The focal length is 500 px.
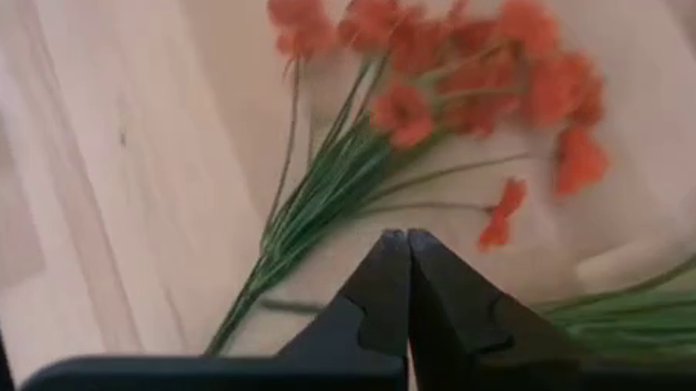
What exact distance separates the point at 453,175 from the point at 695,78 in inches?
4.88

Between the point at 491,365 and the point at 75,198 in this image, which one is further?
the point at 75,198

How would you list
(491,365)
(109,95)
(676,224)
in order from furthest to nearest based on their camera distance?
(109,95)
(676,224)
(491,365)

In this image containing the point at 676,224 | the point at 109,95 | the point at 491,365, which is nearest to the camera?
the point at 491,365

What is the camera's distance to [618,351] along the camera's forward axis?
0.773 feet

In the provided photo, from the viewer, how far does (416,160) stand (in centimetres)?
25.9

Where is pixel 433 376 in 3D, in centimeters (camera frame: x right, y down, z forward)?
(1.4, 2.9, 8.1)

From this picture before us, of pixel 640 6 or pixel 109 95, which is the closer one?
pixel 640 6

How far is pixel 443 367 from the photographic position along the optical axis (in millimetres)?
74

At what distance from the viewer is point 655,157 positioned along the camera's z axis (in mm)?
234

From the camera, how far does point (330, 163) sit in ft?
0.842

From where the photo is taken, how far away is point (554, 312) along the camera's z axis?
24.0cm

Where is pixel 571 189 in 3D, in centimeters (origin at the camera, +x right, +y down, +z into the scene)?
(10.7, -0.3, 23.6)

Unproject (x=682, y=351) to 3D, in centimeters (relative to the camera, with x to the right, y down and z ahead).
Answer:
(15.4, 7.2, 22.8)

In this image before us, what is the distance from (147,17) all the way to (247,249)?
153 mm

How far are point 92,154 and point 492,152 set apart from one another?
0.236m

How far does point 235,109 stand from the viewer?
28.3 centimetres

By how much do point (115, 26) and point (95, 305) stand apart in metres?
0.170

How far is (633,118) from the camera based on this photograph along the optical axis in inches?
9.31

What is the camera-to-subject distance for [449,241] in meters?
0.255

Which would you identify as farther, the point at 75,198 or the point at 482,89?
the point at 75,198

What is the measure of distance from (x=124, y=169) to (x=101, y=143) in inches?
0.91

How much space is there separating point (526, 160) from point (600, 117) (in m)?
0.040
